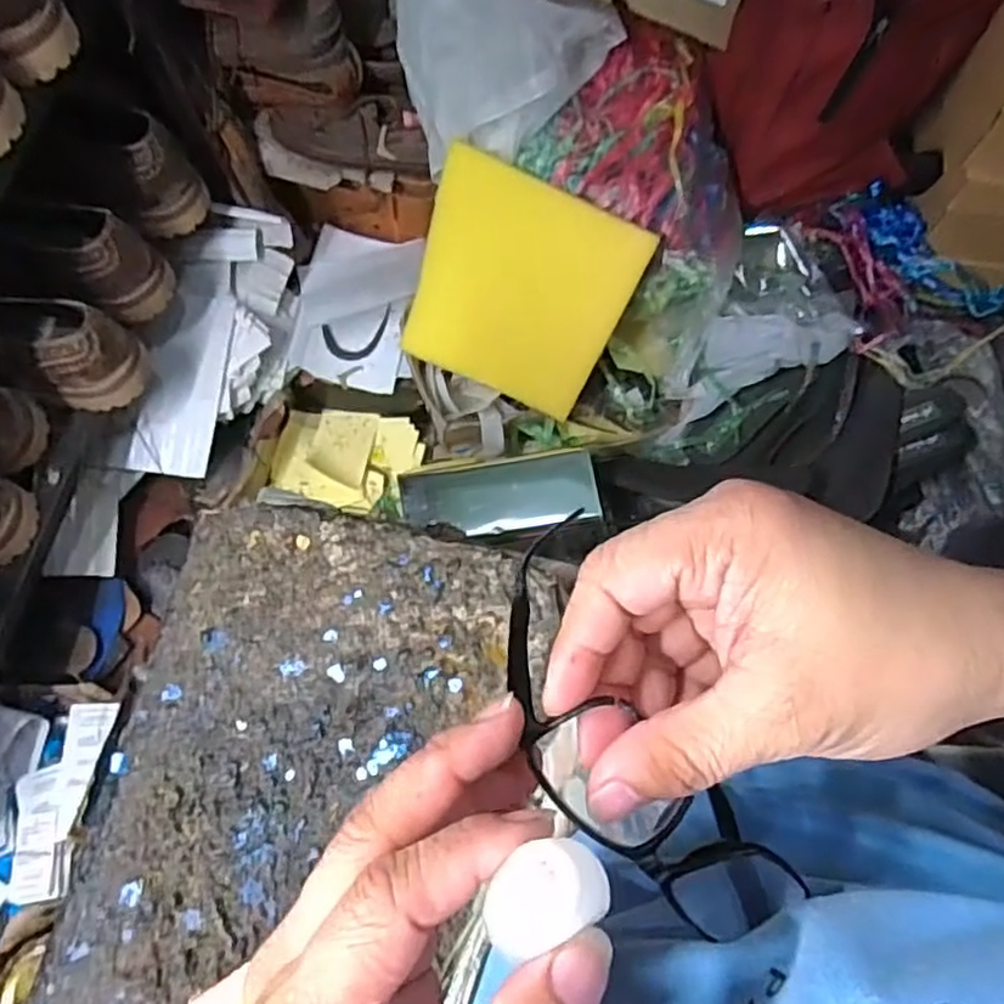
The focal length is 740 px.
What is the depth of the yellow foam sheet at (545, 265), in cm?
83.1
